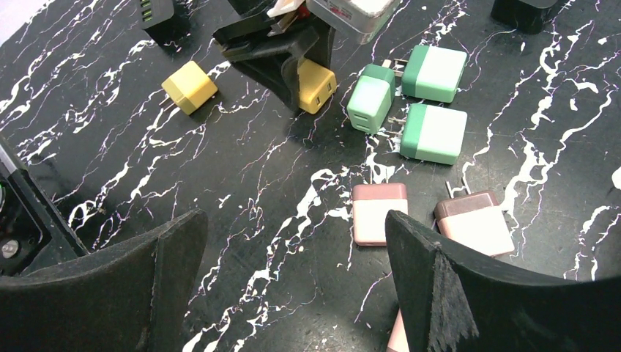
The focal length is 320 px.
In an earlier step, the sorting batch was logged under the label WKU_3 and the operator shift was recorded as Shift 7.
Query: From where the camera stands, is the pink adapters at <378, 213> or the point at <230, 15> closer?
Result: The pink adapters at <378, 213>.
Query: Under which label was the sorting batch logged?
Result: The sorting batch was logged under the label WKU_3.
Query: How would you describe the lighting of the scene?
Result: Bright enough to see clearly
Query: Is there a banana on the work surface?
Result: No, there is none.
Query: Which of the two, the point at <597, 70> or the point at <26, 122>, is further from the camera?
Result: The point at <26, 122>.
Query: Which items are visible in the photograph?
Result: Yellow, green and pink plug adapters, black grippers, a marbled surface
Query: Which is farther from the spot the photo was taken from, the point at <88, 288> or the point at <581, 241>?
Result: The point at <581, 241>.
